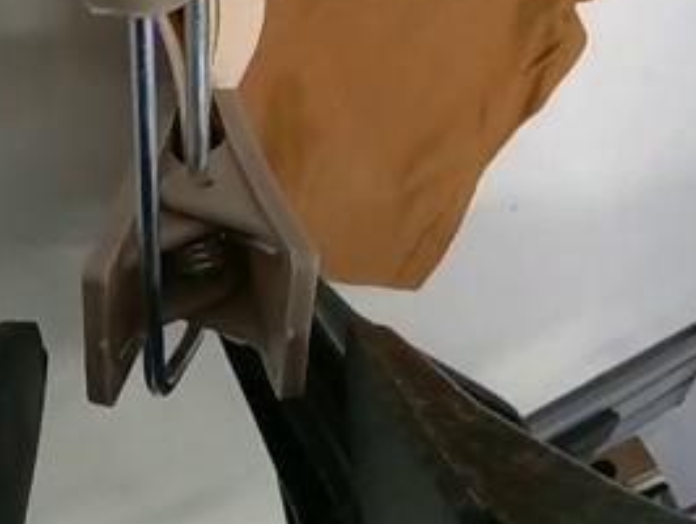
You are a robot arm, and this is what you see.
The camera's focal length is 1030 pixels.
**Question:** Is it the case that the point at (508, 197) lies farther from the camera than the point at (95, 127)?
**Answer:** Yes.

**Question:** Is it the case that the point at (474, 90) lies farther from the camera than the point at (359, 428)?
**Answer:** Yes.

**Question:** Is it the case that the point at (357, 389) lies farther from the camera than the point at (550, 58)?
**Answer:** No.

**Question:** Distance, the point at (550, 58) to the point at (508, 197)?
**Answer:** They're about 7.5 cm apart.

